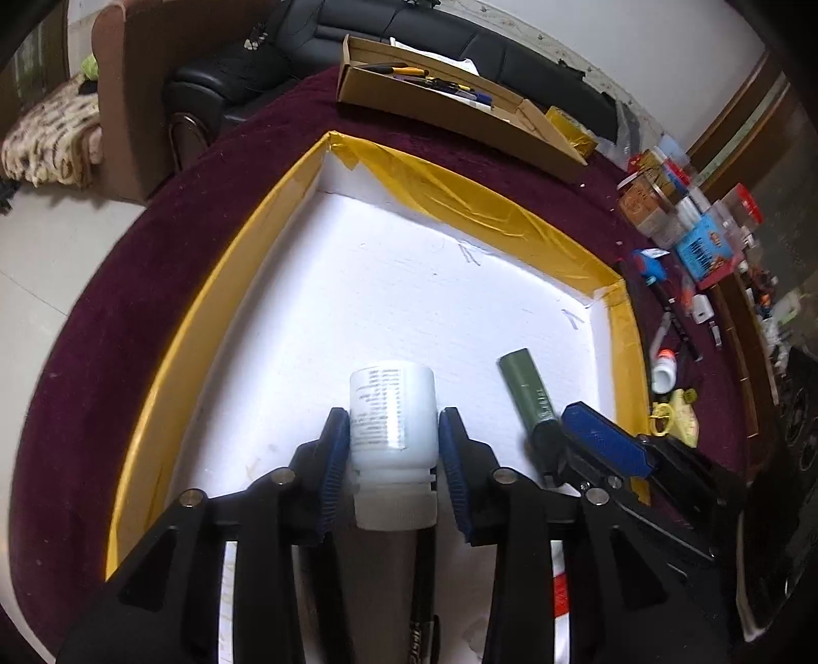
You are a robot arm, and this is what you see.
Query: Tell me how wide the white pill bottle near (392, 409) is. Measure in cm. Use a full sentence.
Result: The estimated width of the white pill bottle near (392, 409) is 3.0cm.
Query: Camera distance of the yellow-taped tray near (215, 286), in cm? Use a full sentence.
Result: The estimated depth of the yellow-taped tray near (215, 286) from the camera is 9.5cm.
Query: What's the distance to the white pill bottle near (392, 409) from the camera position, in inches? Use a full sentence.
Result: Seen from the camera, the white pill bottle near (392, 409) lies at a depth of 4.1in.
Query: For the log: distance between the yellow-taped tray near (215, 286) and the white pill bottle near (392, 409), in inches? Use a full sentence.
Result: The Euclidean distance from the yellow-taped tray near (215, 286) to the white pill bottle near (392, 409) measures 2.9in.
